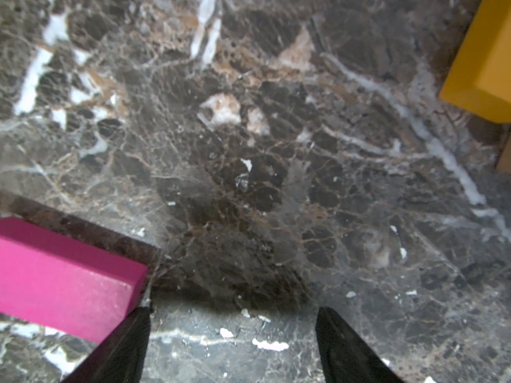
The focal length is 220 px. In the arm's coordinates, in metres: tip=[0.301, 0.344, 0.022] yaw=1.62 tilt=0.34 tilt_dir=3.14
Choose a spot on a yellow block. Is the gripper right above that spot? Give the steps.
Yellow block: pixel (487, 75)
Where the gripper would land: (232, 306)
Error right in the image ~ 0.087 m
Error up in the image ~ 0.090 m
Image right, in the arm's axes = (cos(yaw), sin(yaw)) = (cos(1.62), sin(1.62)) = (-0.049, 0.999)
Image up, in the arm's axes = (-sin(yaw), cos(yaw)) = (-0.999, -0.049)
Move = error right * image right + error up * image up = 0.087 * (-0.049, 0.999) + 0.090 * (-0.999, -0.049) = (-0.094, 0.083) m
Goal = tip + move = (0.301, 0.344) + (-0.094, 0.083) = (0.207, 0.427) m
Length of the move = sqrt((-0.094)**2 + 0.083**2) = 0.125 m
Lined up (within 0.02 m)? 0.125 >= 0.02, so no
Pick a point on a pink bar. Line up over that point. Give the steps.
Pink bar: pixel (38, 276)
Where the gripper would land: (232, 306)
Error right in the image ~ -0.071 m
Error up in the image ~ 0.022 m
Image right, in the arm's axes = (cos(yaw), sin(yaw)) = (cos(1.62), sin(1.62)) = (-0.049, 0.999)
Image up, in the arm's axes = (-sin(yaw), cos(yaw)) = (-0.999, -0.049)
Move = error right * image right + error up * image up = -0.071 * (-0.049, 0.999) + 0.022 * (-0.999, -0.049) = (-0.018, -0.072) m
Goal = tip + move = (0.301, 0.344) + (-0.018, -0.072) = (0.283, 0.272) m
Length of the move = sqrt((-0.018)**2 + (-0.072)**2) = 0.074 m
Lined up to begin with (within 0.02 m)? 0.074 >= 0.02, so no
